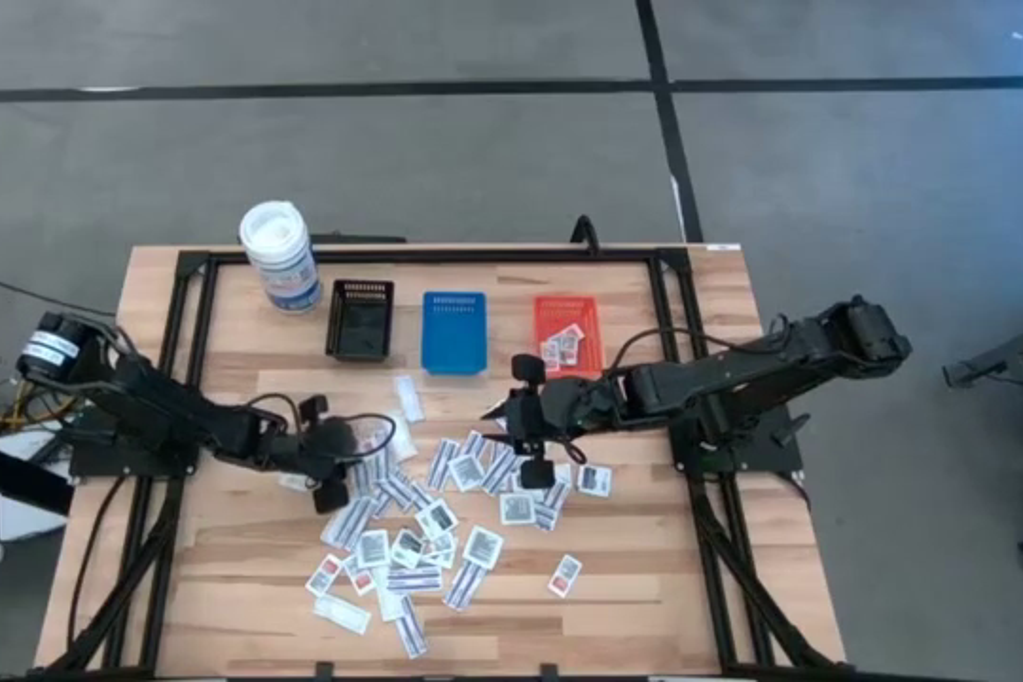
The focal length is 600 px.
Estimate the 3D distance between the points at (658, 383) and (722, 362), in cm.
7.7
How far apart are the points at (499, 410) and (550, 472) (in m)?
0.115
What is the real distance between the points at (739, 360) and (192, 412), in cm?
67.8
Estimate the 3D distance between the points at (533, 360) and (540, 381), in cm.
3.3
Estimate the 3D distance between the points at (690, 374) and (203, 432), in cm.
62.3
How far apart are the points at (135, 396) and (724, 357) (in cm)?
70.5
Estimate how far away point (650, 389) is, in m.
0.750
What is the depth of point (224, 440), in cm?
81.0
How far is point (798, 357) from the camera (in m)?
0.678
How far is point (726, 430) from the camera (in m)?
0.887
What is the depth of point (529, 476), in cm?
82.3
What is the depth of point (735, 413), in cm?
88.2
